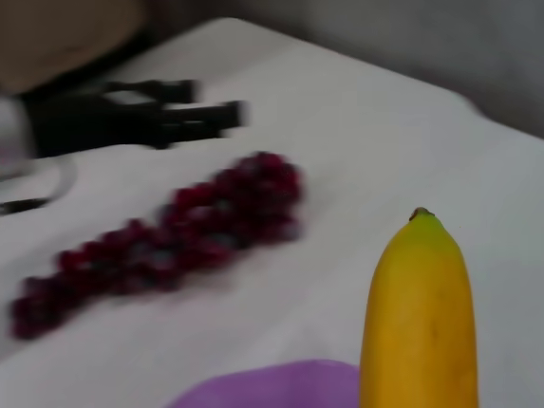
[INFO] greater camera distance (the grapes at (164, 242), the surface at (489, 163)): the surface at (489, 163)
